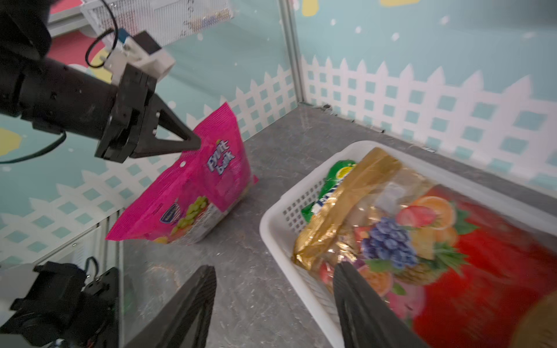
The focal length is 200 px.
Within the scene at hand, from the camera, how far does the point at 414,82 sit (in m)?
0.449

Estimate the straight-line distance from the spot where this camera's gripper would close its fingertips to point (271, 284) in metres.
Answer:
0.290

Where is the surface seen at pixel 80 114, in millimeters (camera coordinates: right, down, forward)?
(-179, -47, 179)

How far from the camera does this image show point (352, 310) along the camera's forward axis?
0.077 metres

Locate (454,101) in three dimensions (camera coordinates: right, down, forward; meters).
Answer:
(0.377, -0.132, 0.405)

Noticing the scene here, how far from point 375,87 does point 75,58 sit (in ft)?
2.365

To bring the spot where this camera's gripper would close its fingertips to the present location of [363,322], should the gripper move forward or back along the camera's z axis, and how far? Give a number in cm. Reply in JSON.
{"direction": "back", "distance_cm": 2.7}

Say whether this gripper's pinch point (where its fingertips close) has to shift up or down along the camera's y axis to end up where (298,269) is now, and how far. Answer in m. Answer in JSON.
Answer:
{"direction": "down", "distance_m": 0.078}

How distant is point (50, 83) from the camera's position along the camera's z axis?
0.164 meters

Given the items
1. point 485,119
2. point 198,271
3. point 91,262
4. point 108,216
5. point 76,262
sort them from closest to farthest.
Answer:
1. point 198,271
2. point 485,119
3. point 91,262
4. point 76,262
5. point 108,216

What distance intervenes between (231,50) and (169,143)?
47.9cm

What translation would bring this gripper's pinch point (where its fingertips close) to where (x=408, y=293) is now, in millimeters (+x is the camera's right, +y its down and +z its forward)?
(131, 63, 95)

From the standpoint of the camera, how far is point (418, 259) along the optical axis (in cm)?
20.2

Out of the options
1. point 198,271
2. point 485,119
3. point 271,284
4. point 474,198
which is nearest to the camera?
point 198,271

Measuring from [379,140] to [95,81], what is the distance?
0.568 meters

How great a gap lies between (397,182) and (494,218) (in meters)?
0.099

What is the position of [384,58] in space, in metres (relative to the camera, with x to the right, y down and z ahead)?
(0.270, -0.252, 0.476)

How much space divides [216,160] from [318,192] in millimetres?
187

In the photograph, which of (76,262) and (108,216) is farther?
(108,216)

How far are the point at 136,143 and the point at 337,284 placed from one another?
0.739 ft

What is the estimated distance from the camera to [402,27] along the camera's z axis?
1.360 ft

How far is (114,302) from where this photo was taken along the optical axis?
15.53 inches

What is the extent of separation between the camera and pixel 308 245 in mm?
280

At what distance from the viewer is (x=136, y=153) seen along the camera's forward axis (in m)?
0.220

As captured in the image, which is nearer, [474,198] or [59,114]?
[59,114]

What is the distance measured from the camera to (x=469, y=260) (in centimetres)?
18.6
